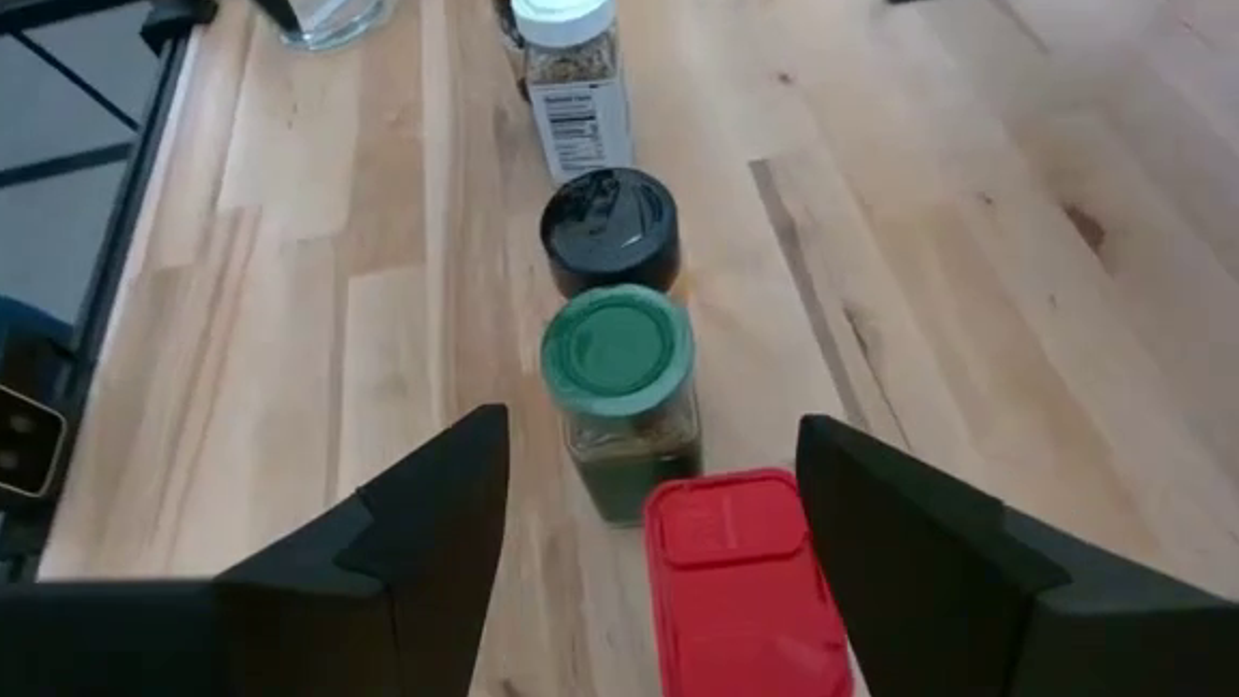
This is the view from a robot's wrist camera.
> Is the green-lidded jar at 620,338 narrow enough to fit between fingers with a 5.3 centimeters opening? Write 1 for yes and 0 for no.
1
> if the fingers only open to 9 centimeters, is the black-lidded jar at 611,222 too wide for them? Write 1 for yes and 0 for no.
0
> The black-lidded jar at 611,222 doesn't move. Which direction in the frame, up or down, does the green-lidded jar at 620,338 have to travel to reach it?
up
